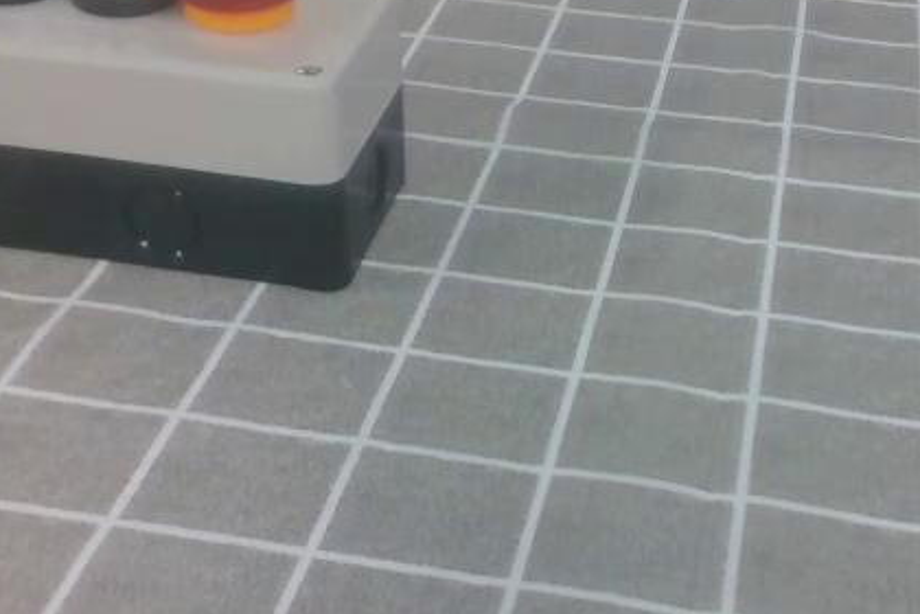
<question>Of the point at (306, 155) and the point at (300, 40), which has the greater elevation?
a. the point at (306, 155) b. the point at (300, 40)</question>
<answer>b.</answer>
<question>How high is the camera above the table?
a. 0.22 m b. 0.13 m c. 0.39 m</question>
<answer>a.</answer>
